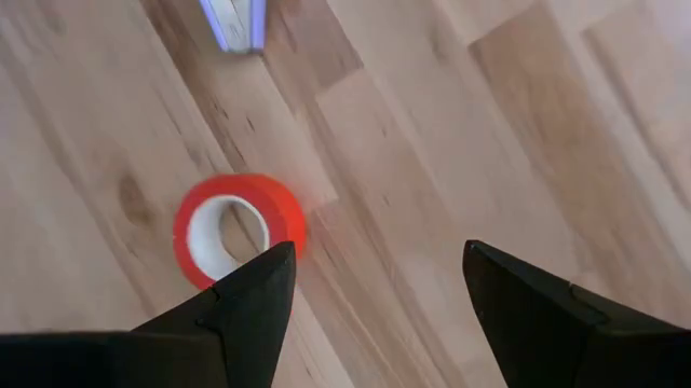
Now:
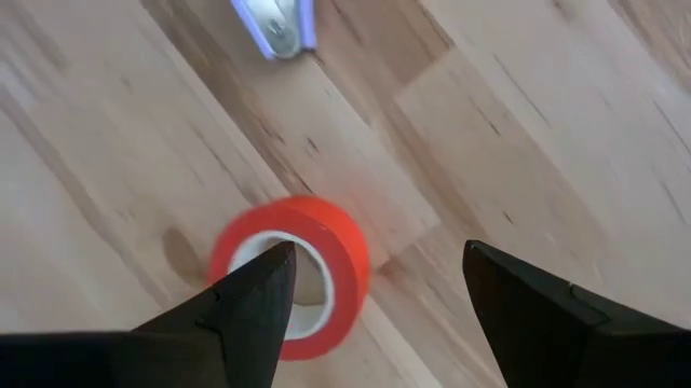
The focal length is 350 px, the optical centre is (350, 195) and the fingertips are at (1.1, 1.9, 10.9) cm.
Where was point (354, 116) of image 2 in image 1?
[284, 107]
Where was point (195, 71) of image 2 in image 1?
[169, 53]
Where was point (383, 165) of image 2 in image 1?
[301, 146]
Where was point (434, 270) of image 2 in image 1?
[328, 234]
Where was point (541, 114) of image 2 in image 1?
[416, 125]
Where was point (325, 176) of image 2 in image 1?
[256, 149]
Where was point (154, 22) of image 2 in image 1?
[143, 8]
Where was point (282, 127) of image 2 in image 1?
[229, 107]
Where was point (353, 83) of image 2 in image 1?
[287, 82]
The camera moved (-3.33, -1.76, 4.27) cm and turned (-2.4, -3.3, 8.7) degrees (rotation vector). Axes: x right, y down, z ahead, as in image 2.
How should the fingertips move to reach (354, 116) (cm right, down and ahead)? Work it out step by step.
Match in image 1: (284, 107)
Lens distortion: small
Corrected for the turn = (284, 107) rotated by (2.4, 3.3, -8.7) degrees = (290, 102)
Parallax in x = 290 - 354 = -64 px
Pixels from centre = 290 - 350 = -60 px
Depth = (focal length * move right - pixels from centre * move ahead) / parallax = (350 * (-3.33) - (-60) * 4.27) / (-64) = (-1165.5 - (-256.2)) / (-64) = -909.3 / (-64) = 14.2 cm
Right of the camera = (x - centre x) * depth / focal length = (354 - 350) * 14.2 / 350 = 0.2 cm
Down from the camera = (y - centre y) * depth / focal length = (116 - 195) * 14.2 / 350 = -3.2 cm
Offset = (right, down, depth) - fingertips = (0.2, -3.2, 14.2) - (1.1, 1.9, 10.9) = (-0.9, -5.1, 3.3) cm
If I closed now, would that point be between the fingertips? no
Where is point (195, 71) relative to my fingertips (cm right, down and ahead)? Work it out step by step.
Match in image 1: (169, 53)
Lens distortion: small, but there's too little parallax to triangulate reliably
Estimated depth ≈ 15.6 cm
Right of the camera = (x - centre x) * depth / focal length = (195 - 350) * 15.6 / 350 = -6.9 cm
Down from the camera = (y - centre y) * depth / focal length = (71 - 195) * 15.6 / 350 = -5.5 cm
Offset = (right, down, depth) - fingertips = (-6.9, -5.5, 15.6) - (1.1, 1.9, 10.9) = (-8.0, -7.4, 4.7) cm
If I closed now, would that point be between the fingertips? no
